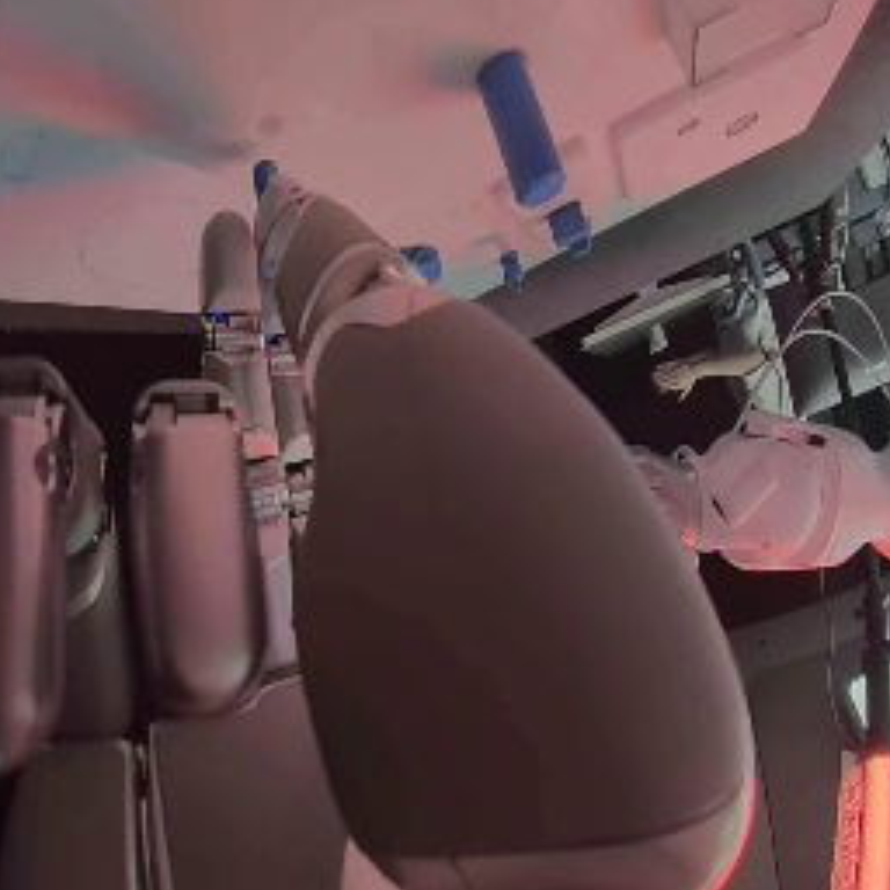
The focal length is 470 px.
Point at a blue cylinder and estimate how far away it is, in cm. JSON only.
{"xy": [530, 154], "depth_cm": 12.3}
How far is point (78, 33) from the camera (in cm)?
8.7
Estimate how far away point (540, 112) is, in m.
0.13
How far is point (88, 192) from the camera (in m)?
0.14
